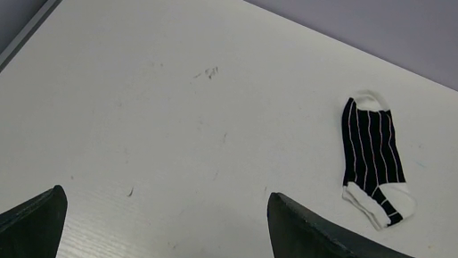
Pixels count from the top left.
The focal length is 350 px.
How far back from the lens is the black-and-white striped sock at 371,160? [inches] Around 18.7in
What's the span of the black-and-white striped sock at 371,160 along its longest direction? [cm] Around 18.9cm
